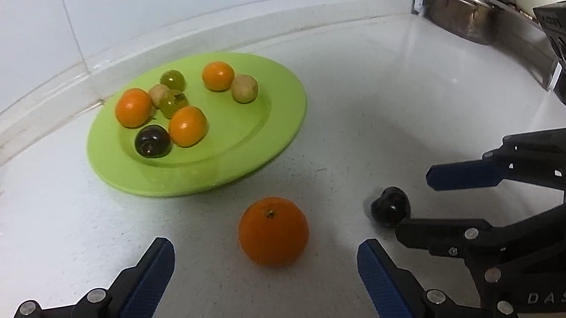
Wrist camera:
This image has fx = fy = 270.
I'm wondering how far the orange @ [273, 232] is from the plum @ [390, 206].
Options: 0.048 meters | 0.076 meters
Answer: 0.076 meters
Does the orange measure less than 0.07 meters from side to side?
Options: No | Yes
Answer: Yes
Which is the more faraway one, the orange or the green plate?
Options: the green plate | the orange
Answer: the green plate
